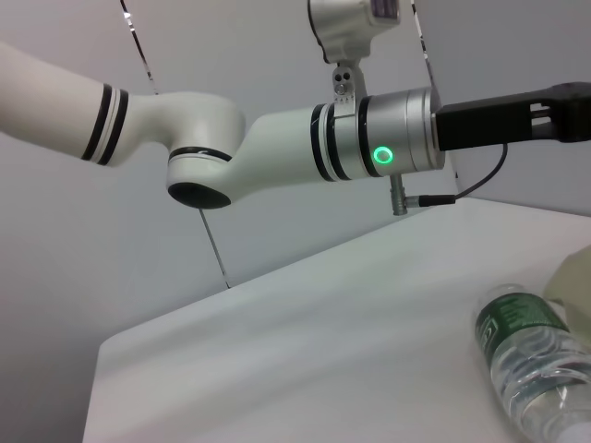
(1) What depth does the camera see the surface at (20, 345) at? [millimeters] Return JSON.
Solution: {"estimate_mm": 779}
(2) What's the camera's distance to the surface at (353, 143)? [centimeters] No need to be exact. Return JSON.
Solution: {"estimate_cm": 40}
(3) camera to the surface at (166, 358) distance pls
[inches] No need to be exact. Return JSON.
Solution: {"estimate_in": 26}
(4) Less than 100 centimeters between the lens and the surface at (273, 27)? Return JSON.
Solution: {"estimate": true}
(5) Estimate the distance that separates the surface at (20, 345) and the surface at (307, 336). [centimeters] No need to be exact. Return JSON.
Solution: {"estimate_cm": 44}
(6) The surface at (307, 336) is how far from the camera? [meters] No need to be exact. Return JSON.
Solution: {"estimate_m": 0.59}
